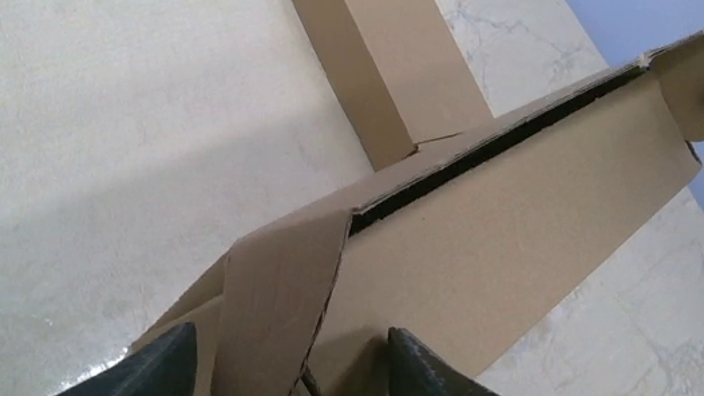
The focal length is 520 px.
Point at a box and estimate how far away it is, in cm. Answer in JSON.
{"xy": [407, 90], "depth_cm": 37.9}
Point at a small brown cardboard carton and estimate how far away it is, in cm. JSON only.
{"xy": [458, 246], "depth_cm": 17.1}
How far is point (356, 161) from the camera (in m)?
0.404
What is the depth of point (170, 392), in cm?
11.9
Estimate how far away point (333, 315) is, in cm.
14.2
